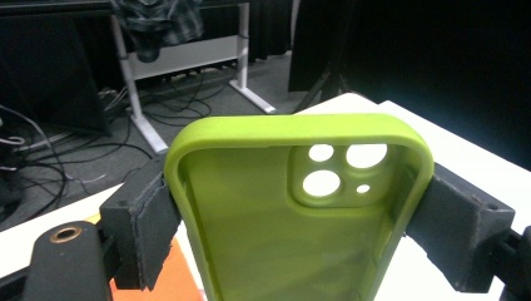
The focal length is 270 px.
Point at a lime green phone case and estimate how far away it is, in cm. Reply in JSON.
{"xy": [294, 226], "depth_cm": 9.5}
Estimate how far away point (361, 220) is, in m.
0.093
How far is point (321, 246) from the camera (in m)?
0.100
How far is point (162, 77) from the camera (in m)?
1.987
